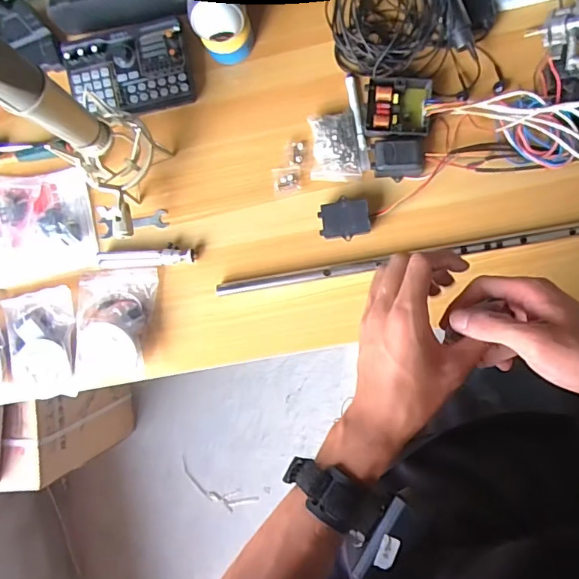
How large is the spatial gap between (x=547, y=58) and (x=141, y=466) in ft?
4.30

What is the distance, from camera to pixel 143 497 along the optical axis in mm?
1358

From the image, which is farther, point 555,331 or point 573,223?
point 573,223

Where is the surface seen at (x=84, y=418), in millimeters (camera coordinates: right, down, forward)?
(-482, 304, 1139)

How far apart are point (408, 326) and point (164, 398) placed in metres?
1.13

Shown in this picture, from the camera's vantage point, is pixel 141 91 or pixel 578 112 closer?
pixel 578 112

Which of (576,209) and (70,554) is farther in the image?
(70,554)

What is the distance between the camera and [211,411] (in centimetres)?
134.6

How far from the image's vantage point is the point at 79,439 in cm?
111.5

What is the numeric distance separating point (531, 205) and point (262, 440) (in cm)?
95.5

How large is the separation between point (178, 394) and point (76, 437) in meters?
0.30

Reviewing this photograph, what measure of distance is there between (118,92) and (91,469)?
108.1 centimetres

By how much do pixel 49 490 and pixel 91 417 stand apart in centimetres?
32.1

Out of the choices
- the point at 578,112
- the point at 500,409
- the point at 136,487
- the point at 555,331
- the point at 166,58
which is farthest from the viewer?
the point at 136,487

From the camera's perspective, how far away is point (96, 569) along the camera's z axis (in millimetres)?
1365

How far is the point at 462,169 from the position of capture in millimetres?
611

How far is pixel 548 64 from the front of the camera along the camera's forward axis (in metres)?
0.60

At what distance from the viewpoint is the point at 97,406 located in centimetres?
118.6

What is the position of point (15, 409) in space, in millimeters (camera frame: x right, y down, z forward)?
(-547, 239, 966)

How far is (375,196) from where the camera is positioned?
655mm

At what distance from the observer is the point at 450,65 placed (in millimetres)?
638

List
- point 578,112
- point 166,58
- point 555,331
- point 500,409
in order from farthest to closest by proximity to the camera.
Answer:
point 166,58 > point 578,112 > point 500,409 > point 555,331

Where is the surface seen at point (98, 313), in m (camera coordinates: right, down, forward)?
(-0.267, 0.034, 0.679)
